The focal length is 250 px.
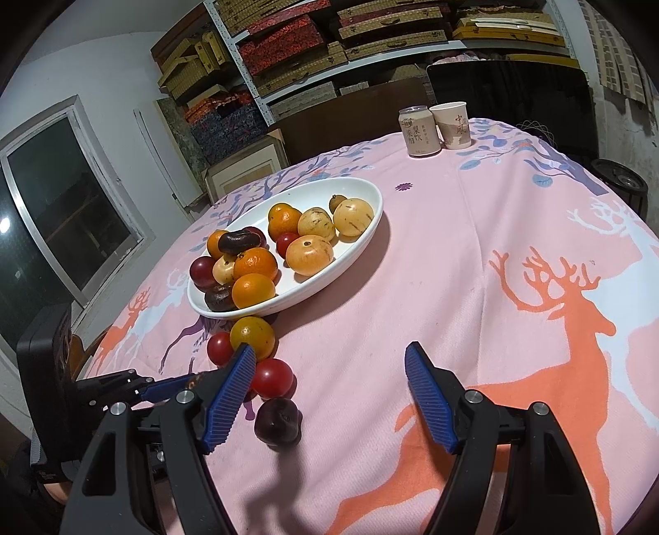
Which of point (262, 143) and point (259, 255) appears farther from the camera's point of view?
point (262, 143)

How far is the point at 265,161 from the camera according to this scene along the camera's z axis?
1.328m

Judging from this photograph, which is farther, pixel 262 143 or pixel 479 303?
pixel 262 143

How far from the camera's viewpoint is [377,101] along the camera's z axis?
1.037 metres

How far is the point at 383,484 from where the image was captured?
9.7cm

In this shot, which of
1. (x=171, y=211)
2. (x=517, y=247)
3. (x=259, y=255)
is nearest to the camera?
(x=517, y=247)

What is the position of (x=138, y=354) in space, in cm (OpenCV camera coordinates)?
(-27.8, 10.7, 27.6)

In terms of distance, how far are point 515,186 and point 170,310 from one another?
487 mm

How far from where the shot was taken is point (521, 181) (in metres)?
0.214

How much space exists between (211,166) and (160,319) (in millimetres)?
1664

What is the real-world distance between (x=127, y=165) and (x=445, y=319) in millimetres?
1691

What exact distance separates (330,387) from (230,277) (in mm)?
169

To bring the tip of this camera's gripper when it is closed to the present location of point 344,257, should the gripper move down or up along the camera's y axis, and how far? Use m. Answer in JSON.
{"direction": "up", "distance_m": 0.054}

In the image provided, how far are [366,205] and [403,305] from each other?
11.4 cm

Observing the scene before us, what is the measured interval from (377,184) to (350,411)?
0.331 meters

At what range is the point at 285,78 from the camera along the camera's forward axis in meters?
1.031

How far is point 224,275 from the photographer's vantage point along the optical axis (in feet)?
0.868

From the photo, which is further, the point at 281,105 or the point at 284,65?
the point at 281,105

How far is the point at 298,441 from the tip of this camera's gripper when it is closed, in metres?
0.067

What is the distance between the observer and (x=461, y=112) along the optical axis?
12.84 inches

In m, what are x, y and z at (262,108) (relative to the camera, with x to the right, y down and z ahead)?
(-0.404, -1.008, 1.192)

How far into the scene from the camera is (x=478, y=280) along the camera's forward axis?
155 millimetres

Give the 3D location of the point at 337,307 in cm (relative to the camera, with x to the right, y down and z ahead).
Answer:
(0.5, 2.3, 21.1)

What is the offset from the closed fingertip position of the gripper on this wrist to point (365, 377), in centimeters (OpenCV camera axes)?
(2.1, 2.5, 2.3)

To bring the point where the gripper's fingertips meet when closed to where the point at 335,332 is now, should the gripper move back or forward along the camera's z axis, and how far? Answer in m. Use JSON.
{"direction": "forward", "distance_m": 0.063}

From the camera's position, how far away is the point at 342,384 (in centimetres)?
15.5

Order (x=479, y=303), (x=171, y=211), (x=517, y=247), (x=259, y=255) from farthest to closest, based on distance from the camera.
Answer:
(x=171, y=211), (x=259, y=255), (x=517, y=247), (x=479, y=303)
